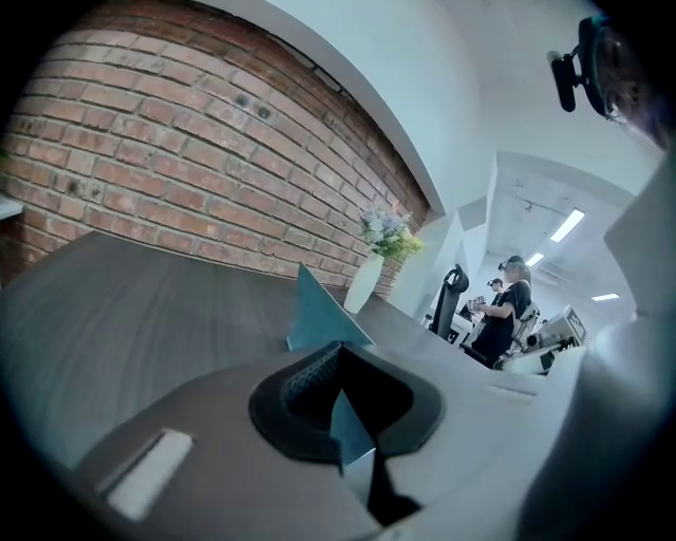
Could you figure out which of the surface at 349,313 and the surface at 418,183 is farther away?
Answer:
The farther one is the surface at 418,183.
Report the point-to-point distance between the surface at 246,223 and the surface at 320,133. Use m.
Answer:
About 0.365 m apart.
For this image, determine the depth of the surface at 312,192. Use m.
Answer:
Roughly 0.491 m from the viewpoint.
Estimate the true distance between the surface at 312,192 and the surface at 242,327. Use m.
Answer:
Close to 0.435 m.
For this image, determine the depth of the surface at 246,223. Use m.
Answer:
Close to 0.409 m.
Tell me the distance between the camera and the surface at 320,133. Use m.
Answer:
0.420 m or so.
